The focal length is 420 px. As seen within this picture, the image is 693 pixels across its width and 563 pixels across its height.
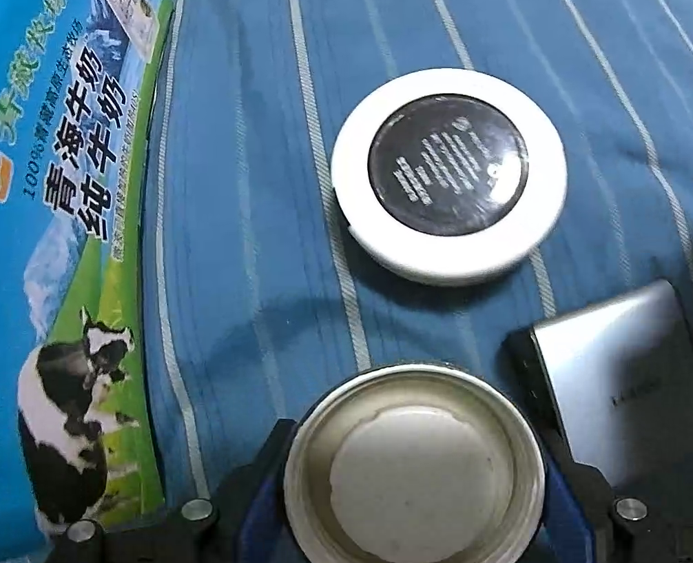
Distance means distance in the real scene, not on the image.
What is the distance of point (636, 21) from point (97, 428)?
13.75 inches

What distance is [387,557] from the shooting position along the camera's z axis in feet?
0.274

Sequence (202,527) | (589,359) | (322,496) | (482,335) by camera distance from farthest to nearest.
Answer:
(482,335)
(589,359)
(322,496)
(202,527)

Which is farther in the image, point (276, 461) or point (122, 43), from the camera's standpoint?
point (122, 43)

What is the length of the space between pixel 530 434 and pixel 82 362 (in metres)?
0.144

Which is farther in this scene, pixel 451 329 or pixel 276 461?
pixel 451 329

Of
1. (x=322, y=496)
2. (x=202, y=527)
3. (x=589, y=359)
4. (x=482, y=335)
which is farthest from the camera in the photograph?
(x=482, y=335)

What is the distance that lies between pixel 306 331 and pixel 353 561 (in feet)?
0.303

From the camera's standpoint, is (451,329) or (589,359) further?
(451,329)

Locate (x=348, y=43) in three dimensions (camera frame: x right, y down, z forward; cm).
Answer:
(-0.3, -12.3, 19.3)

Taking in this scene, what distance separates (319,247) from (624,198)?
0.454ft

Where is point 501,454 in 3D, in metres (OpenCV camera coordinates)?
(0.036, 0.041, 0.090)

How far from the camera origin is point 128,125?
0.582 ft

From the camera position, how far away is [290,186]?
0.579 feet

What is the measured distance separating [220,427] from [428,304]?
0.320 feet

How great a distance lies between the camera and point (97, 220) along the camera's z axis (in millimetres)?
150

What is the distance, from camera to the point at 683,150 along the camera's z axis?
0.522 ft

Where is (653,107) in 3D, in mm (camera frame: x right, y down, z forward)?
(159, -98, 167)

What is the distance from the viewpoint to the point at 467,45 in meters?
0.185

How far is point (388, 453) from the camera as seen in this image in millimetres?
93

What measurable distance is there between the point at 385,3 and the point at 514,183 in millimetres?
143

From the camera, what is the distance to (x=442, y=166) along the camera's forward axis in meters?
0.140

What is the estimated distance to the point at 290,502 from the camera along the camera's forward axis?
90mm
